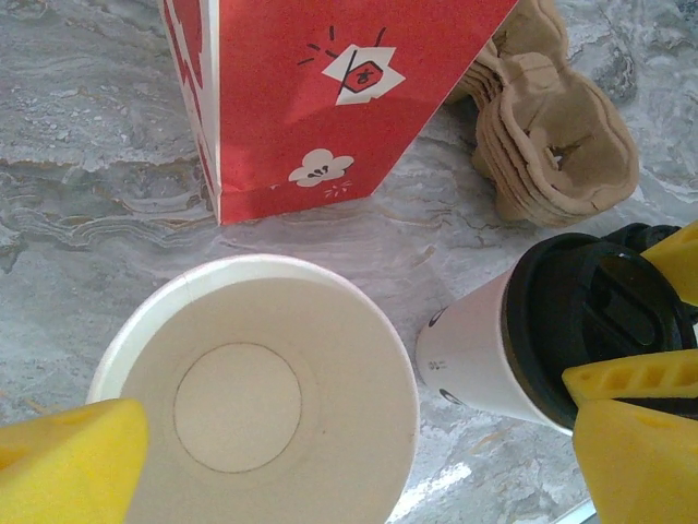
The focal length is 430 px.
Counting objects from the left edge of the photo, would the takeout coffee at pixel (469, 349) be counted before the open white cup at pixel (240, 404)? no
If pixel size alone were used to judge real size, would that method underestimate or overestimate the cup carriers at pixel (556, 153) relative to the takeout coffee at pixel (469, 349)? underestimate
For someone facing the camera, would it be right to tell them the cup carriers at pixel (556, 153) is on their left compared to the open white cup at pixel (240, 404)? yes
If you moved straight from the lens to each object at the same pace, which trip, to the cup carriers at pixel (556, 153) or the takeout coffee at pixel (469, 349), would be slower? the cup carriers
